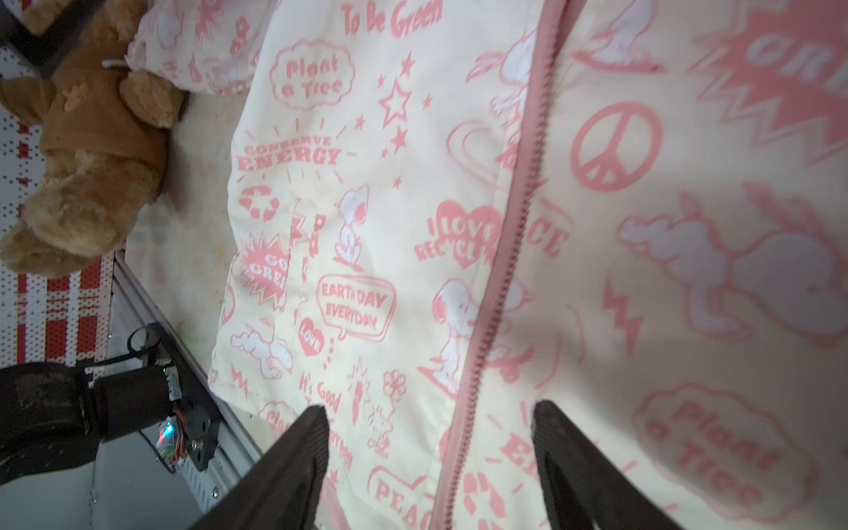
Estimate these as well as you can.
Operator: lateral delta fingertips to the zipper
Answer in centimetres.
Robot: Something like 4.9 centimetres to the right.
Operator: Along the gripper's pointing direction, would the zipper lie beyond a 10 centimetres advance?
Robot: nope
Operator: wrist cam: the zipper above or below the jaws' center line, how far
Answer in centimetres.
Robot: Looks like 11.1 centimetres up.
